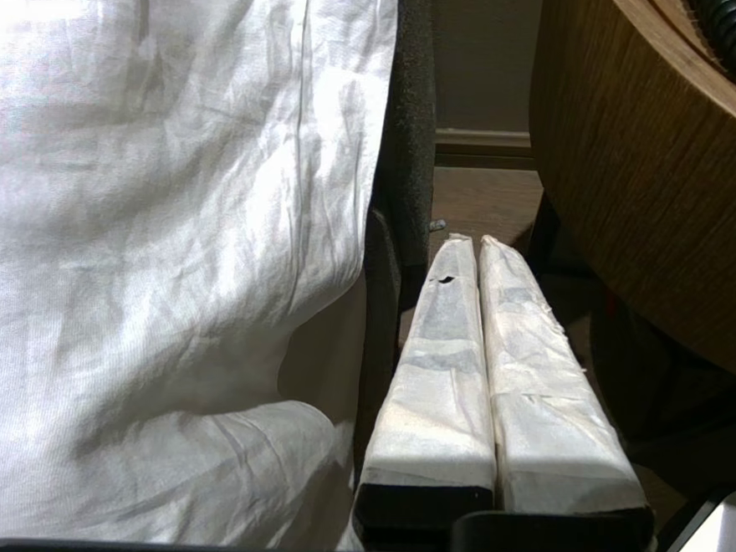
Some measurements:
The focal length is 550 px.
<question>Please tell me the depth of the point at (728, 325) as seen from the camera.
A) 43.2 centimeters B) 73.8 centimeters C) 25.3 centimeters</question>
<answer>C</answer>
<question>Please tell me the depth of the point at (403, 437) as seen from the camera.
A) 7.8 centimeters B) 4.2 centimeters C) 2.3 centimeters</question>
<answer>A</answer>
<question>Please tell me the depth of the white bedsheet located at (123, 224) as seen from the camera.
A) 30.1 centimeters B) 16.2 centimeters</question>
<answer>B</answer>
